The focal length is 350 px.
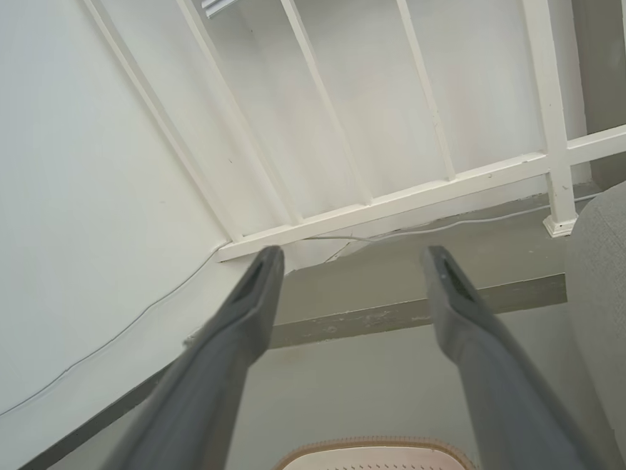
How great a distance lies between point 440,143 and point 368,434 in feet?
1.86

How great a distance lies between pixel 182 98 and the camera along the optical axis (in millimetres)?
874

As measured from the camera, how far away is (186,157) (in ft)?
2.85

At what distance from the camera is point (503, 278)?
66.6cm

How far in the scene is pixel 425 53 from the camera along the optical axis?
2.723 feet

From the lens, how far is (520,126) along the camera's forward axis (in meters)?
0.85

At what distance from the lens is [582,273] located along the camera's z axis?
361mm

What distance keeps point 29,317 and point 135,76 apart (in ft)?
1.99

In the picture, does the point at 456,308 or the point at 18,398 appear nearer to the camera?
the point at 456,308

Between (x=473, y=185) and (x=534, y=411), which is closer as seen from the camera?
(x=534, y=411)

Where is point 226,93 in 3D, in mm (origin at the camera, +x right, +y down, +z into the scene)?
(-180, -299, 743)

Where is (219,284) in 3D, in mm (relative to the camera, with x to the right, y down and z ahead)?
(-264, 143, 1024)

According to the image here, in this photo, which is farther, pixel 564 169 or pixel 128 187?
pixel 128 187

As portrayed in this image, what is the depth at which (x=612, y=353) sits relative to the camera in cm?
29.2

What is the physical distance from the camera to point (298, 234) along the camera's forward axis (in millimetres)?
888

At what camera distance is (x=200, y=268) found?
991 millimetres

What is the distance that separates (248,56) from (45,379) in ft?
3.14

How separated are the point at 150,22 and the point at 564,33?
37.56 inches

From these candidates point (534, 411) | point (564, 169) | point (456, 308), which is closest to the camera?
point (534, 411)

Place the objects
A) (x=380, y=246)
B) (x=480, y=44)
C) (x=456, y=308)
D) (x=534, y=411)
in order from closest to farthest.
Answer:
(x=534, y=411)
(x=456, y=308)
(x=480, y=44)
(x=380, y=246)

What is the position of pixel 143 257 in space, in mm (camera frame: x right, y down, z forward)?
(-429, 58, 920)

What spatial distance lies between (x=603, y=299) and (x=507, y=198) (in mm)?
657

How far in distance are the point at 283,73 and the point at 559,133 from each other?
0.69 m
